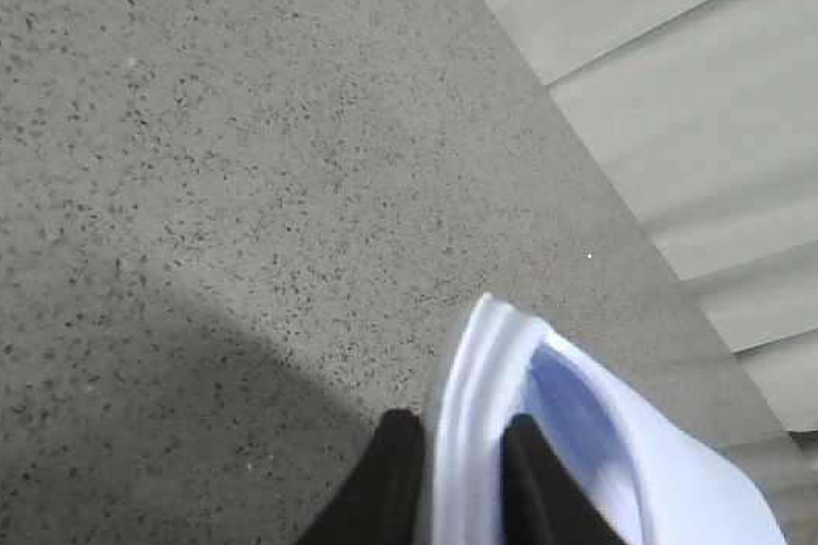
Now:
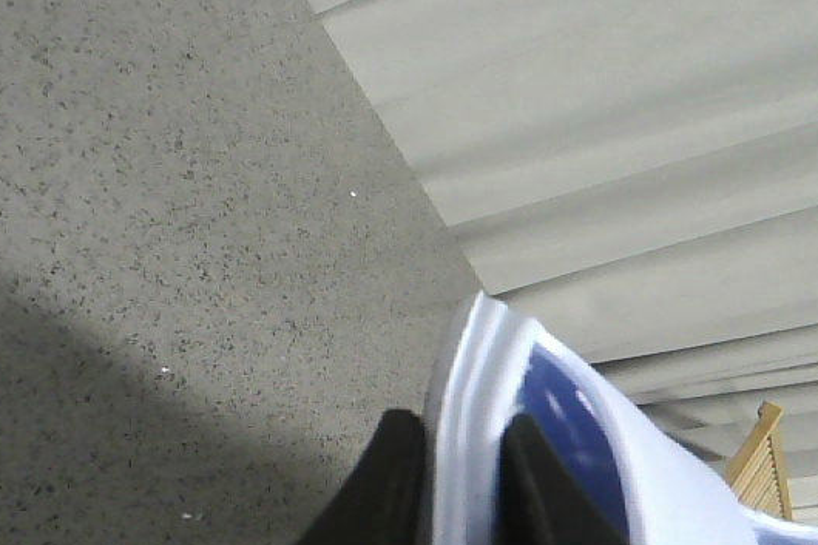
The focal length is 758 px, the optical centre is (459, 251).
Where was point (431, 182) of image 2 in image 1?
[663, 238]
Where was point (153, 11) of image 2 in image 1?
[412, 106]
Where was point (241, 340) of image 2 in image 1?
hidden
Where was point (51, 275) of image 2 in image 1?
[347, 351]
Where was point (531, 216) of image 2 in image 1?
[775, 267]
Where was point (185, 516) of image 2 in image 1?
out of view
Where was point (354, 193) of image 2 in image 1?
[589, 255]
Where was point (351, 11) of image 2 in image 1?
[577, 80]
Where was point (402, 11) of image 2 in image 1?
[628, 73]
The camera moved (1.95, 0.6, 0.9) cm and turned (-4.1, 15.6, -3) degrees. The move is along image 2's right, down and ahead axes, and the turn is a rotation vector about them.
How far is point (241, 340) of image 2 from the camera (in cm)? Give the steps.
In image 1: hidden, so can't triangulate
Estimated depth ≈ 38.7 cm
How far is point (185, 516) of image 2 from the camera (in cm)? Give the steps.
In image 1: out of view, so can't triangulate
Estimated depth ≈ 32.3 cm
